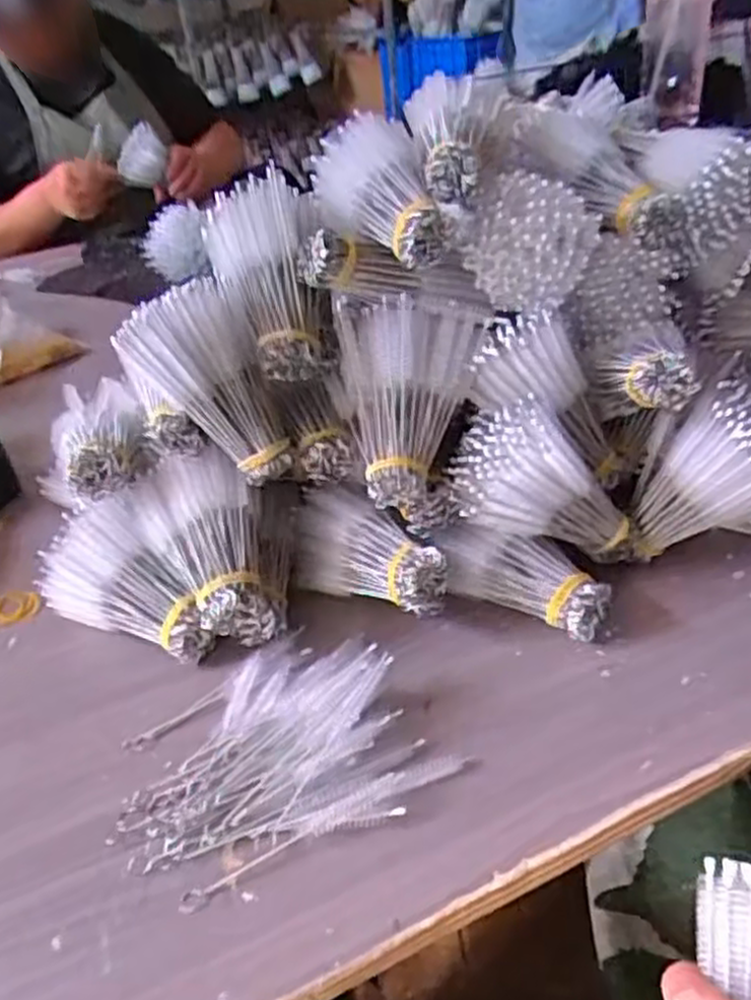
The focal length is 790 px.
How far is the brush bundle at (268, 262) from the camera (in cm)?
48.5
